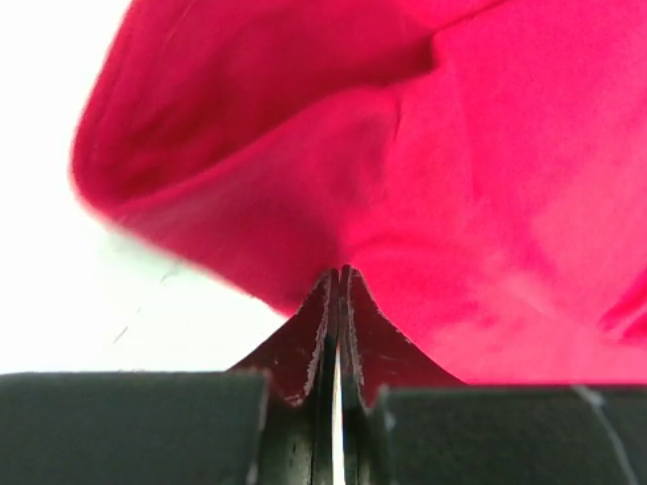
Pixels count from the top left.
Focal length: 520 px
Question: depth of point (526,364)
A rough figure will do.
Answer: 24 cm.

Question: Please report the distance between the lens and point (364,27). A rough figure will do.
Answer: 14 cm.

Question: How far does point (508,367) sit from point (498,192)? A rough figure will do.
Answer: 10 cm.

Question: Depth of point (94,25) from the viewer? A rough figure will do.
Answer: 11 cm.

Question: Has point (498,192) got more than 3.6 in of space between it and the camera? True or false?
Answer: True.

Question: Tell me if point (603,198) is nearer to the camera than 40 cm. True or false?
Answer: True.

